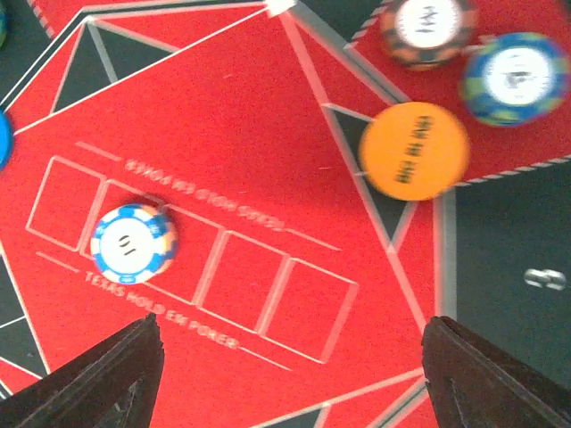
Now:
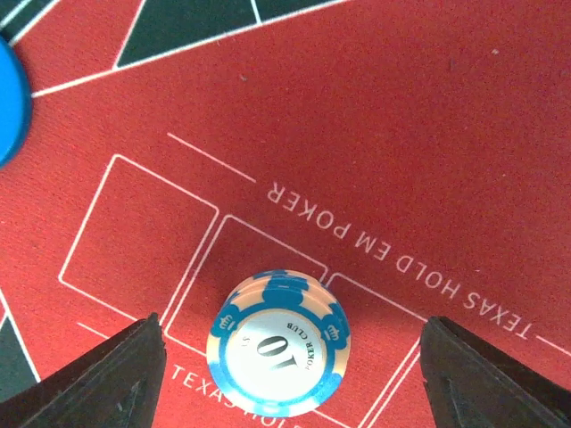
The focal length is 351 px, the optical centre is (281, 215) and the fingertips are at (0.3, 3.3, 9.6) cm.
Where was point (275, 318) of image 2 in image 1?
[123, 224]
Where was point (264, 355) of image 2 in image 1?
[120, 246]
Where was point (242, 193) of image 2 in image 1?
[113, 167]
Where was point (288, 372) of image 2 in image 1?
[133, 256]
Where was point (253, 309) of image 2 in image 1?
[112, 221]
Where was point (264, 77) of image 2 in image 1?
[120, 108]
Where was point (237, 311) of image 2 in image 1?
[104, 223]
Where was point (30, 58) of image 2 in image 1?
[12, 117]
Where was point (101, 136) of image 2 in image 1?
[45, 148]
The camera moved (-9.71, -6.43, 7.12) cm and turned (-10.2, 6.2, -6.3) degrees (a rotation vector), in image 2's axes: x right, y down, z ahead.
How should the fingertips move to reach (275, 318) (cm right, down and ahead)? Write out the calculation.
In image 1: (123, 224)
Lens distortion: small
Corrected for the turn = (123, 224) rotated by (10.2, -6.2, 6.3) degrees = (75, 139)
Parallax in x = 75 − 275 = -200 px
Pixels from centre = 75 − 281 = -206 px
Depth = (focal length × move right − pixels from centre × move ahead) ÷ parallax = (351 × (-9.71) − (-206) × 7.12) ÷ (-200) = (-3408.21 − (-1466.72)) ÷ (-200) = -1941.49 ÷ (-200) = 9.7 cm
Right of the camera = (x − centre x) × depth ÷ focal length = (275 − 281) × 9.7 ÷ 351 = -0.2 cm
Down from the camera = (y − centre y) × depth ÷ focal length = (318 − 215) × 9.7 ÷ 351 = 2.8 cm
Offset = (right, down, depth) − fingertips = (-0.2, 2.8, 9.7) − (0.3, 3.3, 9.6) = (-0.5, -0.5, 0.1) cm
Would closing now pinch that exact spot? yes
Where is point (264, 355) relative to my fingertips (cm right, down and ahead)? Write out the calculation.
In image 1: (120, 246)
Lens distortion: small
Corrected for the turn = (120, 246) rotated by (10.2, -6.2, 6.3) degrees = (71, 162)
Parallax in x = 71 − 264 = -193 px
Pixels from centre = 71 − 281 = -210 px
Depth = (focal length × move right − pixels from centre × move ahead) ÷ parallax = (351 × (-9.71) − (-210) × 7.12) ÷ (-193) = (-3408.21 − (-1495.2)) ÷ (-193) = -1913.01 ÷ (-193) = 9.9 cm
Right of the camera = (x − centre x) × depth ÷ focal length = (264 − 281) × 9.9 ÷ 351 = -0.5 cm
Down from the camera = (y − centre y) × depth ÷ focal length = (355 − 215) × 9.9 ÷ 351 = 3.9 cm
Offset = (right, down, depth) − fingertips = (-0.5, 3.9, 9.9) − (0.3, 3.3, 9.6) = (-0.8, 0.6, 0.3) cm
Would closing now pinch that exact spot? yes
